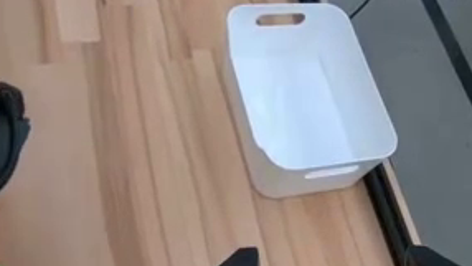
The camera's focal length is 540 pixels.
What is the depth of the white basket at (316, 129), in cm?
58.9
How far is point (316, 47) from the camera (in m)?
0.634
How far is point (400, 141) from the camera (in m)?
1.715
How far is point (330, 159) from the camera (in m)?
0.594
